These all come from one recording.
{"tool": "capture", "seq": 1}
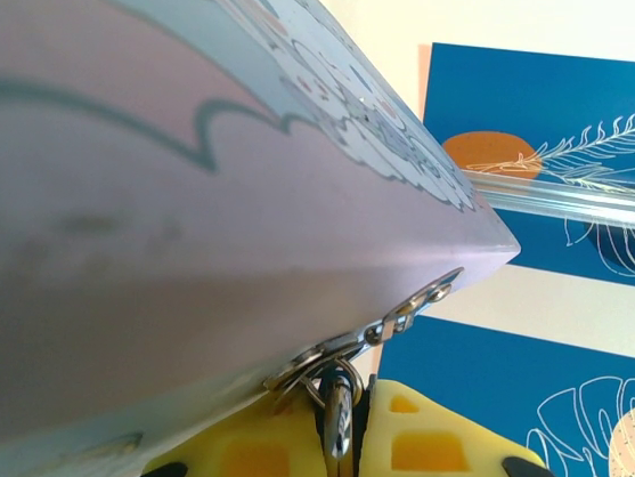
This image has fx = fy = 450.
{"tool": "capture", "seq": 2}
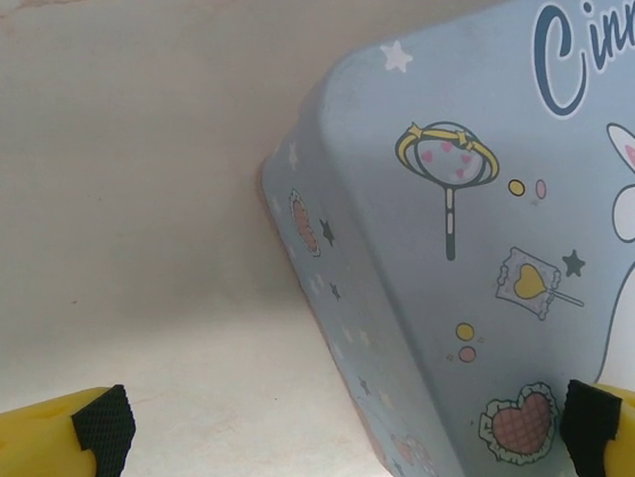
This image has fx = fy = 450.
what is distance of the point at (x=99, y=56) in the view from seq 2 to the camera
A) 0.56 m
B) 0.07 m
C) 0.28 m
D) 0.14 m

D

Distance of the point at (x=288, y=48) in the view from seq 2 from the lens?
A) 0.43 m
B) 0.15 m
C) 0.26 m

B

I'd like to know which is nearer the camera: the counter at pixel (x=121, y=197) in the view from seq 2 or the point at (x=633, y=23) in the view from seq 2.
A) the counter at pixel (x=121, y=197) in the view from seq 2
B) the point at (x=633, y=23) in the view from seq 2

B

